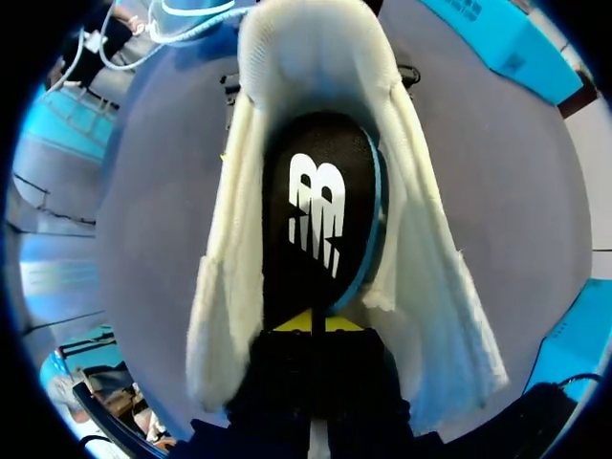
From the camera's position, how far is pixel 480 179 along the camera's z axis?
0.135 meters

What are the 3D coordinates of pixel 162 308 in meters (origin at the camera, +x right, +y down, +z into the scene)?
(-0.161, 0.075, 0.150)

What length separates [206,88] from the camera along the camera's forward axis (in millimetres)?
156

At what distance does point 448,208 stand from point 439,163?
38 mm

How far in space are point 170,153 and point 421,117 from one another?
0.812ft

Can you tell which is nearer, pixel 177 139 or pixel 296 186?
pixel 296 186

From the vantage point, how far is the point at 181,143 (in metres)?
0.155

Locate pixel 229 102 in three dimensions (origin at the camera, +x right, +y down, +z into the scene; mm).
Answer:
(-56, -84, 98)

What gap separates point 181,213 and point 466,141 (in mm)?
272

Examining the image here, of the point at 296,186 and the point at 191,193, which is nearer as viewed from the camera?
the point at 296,186

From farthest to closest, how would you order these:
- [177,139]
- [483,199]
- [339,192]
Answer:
[177,139] > [483,199] > [339,192]

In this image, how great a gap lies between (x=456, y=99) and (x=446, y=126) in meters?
0.050

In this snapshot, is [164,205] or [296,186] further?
[164,205]

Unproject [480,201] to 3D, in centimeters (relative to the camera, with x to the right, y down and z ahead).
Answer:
(14.3, -3.0, 13.5)

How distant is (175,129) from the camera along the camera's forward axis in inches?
6.16

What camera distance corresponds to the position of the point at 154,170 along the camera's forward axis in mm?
156

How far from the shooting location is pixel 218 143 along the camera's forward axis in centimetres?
15.1

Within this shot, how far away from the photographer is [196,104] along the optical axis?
15.6 centimetres

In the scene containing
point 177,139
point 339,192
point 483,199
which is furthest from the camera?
point 177,139

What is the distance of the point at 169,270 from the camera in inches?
5.91

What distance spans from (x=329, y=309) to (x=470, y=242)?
0.130 meters

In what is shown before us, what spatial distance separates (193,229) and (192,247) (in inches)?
0.59

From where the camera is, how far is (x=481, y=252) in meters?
0.133
